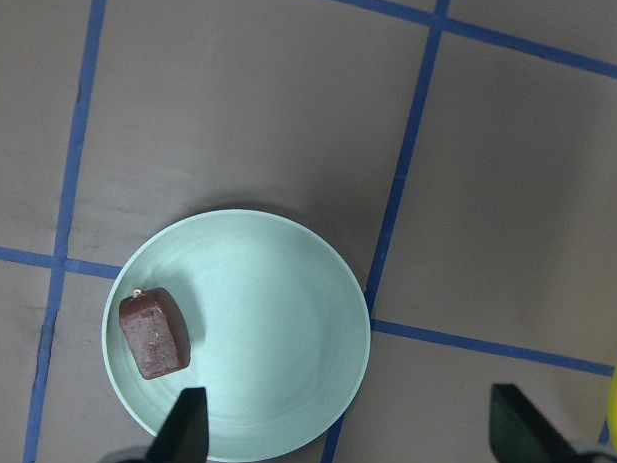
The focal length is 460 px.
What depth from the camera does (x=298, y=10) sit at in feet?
1.108

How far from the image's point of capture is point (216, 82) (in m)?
0.342

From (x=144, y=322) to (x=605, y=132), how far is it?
0.382 meters

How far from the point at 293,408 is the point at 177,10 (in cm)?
31.9

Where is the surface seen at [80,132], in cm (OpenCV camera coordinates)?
(-16.8, -7.3, 34.2)

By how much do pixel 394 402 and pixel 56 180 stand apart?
0.323 m

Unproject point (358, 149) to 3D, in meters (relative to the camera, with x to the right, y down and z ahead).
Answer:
(0.039, -0.063, 0.357)

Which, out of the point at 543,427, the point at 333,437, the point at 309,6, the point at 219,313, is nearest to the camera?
the point at 543,427

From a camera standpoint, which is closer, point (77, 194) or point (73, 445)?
point (77, 194)

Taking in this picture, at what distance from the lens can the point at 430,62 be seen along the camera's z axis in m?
0.350

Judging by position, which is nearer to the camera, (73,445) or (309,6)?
(309,6)

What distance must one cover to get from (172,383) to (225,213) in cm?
14.8

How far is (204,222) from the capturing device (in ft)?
1.110

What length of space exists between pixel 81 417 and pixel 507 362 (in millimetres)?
357

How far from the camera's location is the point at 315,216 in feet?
1.191

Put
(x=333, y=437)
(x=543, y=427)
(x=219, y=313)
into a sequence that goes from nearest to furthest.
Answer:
1. (x=543, y=427)
2. (x=219, y=313)
3. (x=333, y=437)

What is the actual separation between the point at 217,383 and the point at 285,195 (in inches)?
6.38

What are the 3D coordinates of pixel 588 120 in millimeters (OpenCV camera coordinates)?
(223, -88, 365)

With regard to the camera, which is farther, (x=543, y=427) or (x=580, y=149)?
(x=580, y=149)

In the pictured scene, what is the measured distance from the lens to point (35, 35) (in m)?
0.329

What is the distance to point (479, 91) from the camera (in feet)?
1.167

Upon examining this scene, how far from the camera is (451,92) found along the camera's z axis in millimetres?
354

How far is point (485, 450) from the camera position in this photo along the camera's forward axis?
0.407 m
